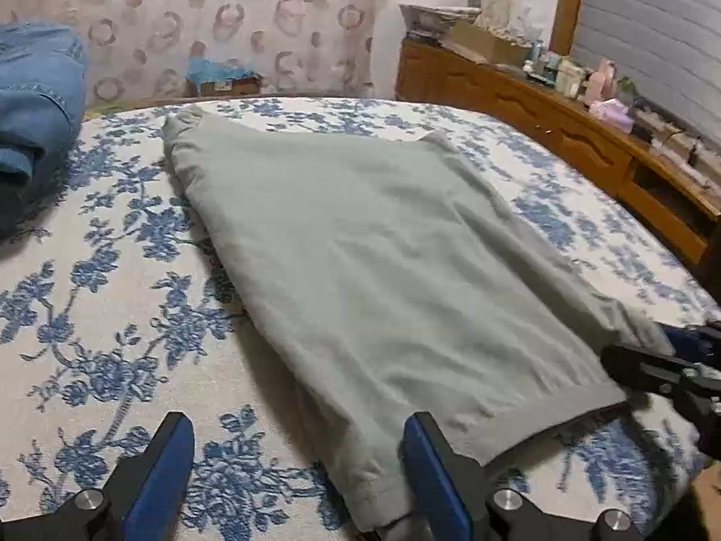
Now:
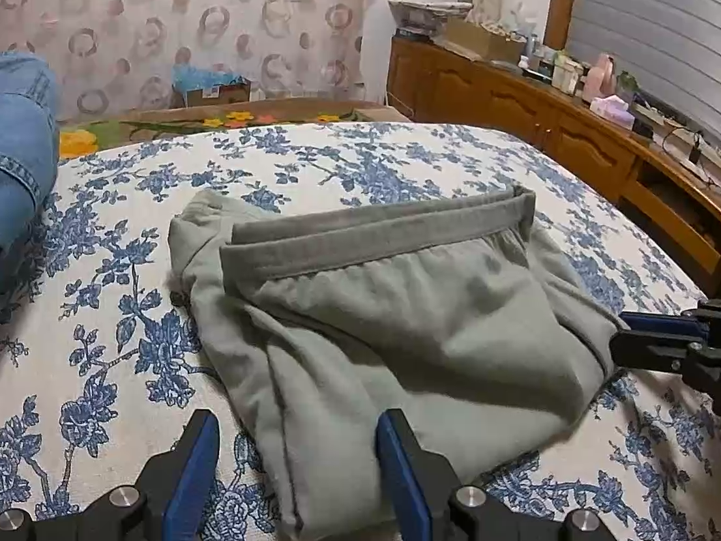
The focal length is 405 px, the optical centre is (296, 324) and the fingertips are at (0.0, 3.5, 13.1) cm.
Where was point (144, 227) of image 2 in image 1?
[153, 160]
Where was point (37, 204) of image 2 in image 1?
[70, 133]
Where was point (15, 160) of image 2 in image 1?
[58, 93]
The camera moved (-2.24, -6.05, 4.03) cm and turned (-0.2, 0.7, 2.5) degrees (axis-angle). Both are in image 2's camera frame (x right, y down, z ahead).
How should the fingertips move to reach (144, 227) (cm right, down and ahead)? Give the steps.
In image 1: (153, 160)
Lens distortion: too large to triangulate
Depth ≈ 23.2 cm
Right of the camera ≈ -9.4 cm
Down from the camera ≈ -6.0 cm
Offset = (right, down, depth) − fingertips = (-9.4, -6.0, 23.2) − (0.0, 3.5, 13.1) = (-9.4, -9.5, 10.1) cm
If I closed now, would that point be between the fingertips? no
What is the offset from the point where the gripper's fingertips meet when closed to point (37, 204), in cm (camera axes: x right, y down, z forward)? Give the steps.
In image 1: (70, 133)
Lens distortion: too large to triangulate
Depth ≈ 17.2 cm
Right of the camera ≈ -13.4 cm
Down from the camera ≈ -6.2 cm
Offset = (right, down, depth) − fingertips = (-13.4, -6.2, 17.2) − (0.0, 3.5, 13.1) = (-13.4, -9.7, 4.1) cm
If I closed now, would that point be between the fingertips? no
